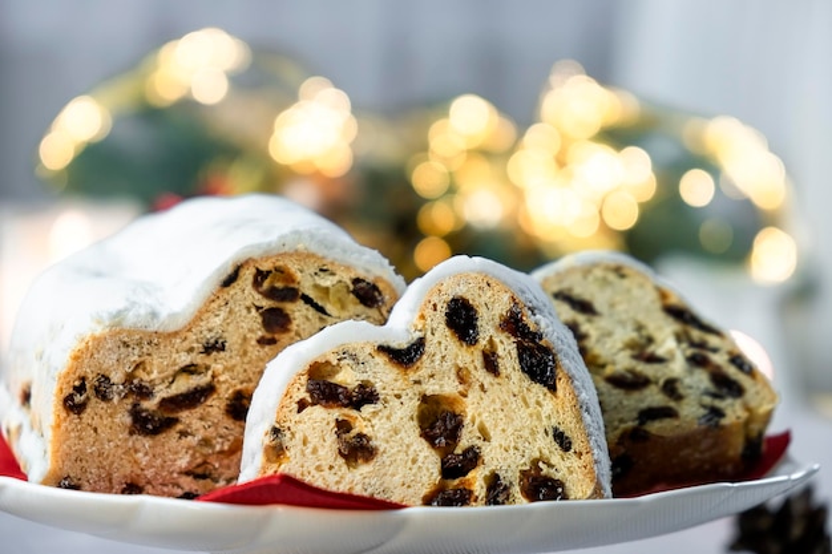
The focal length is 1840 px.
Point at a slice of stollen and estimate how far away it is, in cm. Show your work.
Position in the image: (661, 373)
Edges: (573, 257), (732, 477)
Size in the image = sqrt((732 - 573)^2 + (477 - 257)^2) = 271 px
Actual size ≈ 9.5 cm
Distance from the camera = focal length * actual size / size in the image = 1840 * 9.5 / 271 = 64.5 cm
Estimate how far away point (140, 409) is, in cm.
59.1
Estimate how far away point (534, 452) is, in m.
0.549
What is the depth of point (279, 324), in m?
0.600
